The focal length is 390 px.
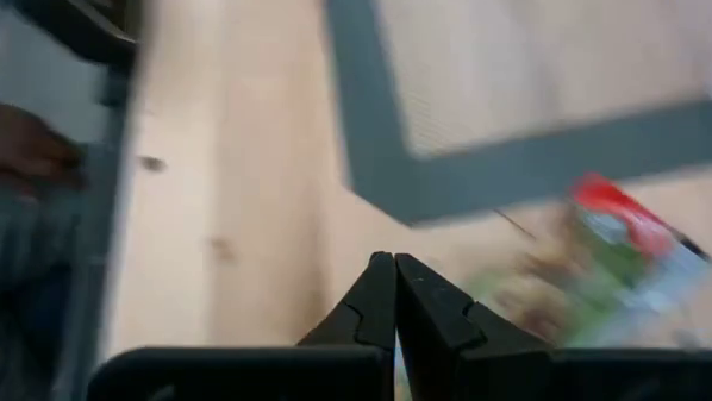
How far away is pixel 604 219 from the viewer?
0.131 m

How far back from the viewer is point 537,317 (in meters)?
0.131

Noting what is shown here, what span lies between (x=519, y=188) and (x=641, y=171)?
42 millimetres

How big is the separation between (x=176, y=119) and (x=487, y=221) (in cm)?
15.9

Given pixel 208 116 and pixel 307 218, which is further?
pixel 208 116

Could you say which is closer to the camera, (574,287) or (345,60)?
(574,287)

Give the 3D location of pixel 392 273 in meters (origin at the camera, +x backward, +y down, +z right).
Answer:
(-0.089, 0.017, 0.008)

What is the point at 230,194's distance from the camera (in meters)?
0.175

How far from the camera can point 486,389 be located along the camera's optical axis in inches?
1.84

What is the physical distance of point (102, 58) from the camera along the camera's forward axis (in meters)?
0.194

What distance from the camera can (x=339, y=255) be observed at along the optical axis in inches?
6.06

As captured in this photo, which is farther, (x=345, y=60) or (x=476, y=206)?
(x=345, y=60)

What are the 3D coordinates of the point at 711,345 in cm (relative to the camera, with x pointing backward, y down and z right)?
(-11.7, 4.5, 11.0)

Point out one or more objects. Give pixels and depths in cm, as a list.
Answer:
- red-patterned wrapped granola bar (612, 265): 13.0 cm
- wooden worktop (260, 164): 17.6 cm

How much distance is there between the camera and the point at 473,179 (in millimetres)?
151

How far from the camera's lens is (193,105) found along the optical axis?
19.8 centimetres

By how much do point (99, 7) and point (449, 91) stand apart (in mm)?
169

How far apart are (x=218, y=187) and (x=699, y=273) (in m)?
0.186
